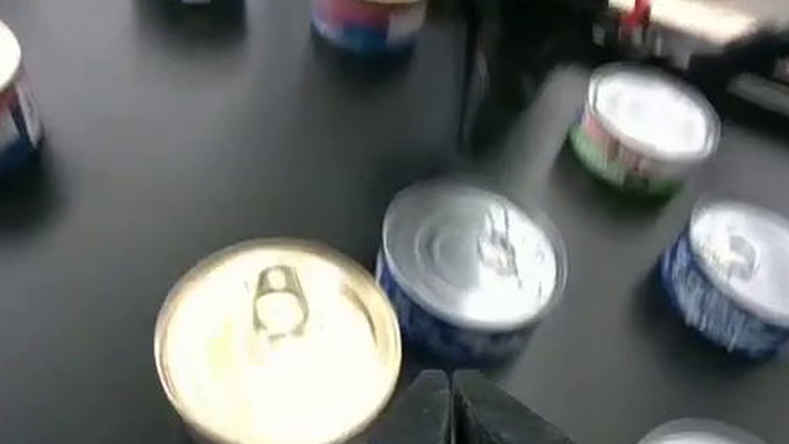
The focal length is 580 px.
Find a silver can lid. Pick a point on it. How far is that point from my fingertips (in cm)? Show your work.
Where the fingertips would meet: at (452, 393), depth: about 11.0 cm
Silver can lid: at (474, 252), depth: about 26.4 cm
Ahead = object depth - fingertip depth = 26.4 - 11.0 = 15.4 cm
Right of the fingertips: about 2.5 cm
Down from the fingertips: about -3.8 cm
Distance = sqrt(ahead^2 + right^2 + down^2) = sqrt(15.4^2 + 2.5^2 + (-3.8)^2) = 16.1 cm
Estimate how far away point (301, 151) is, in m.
0.328
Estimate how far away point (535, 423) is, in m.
0.080
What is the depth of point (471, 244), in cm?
26.6
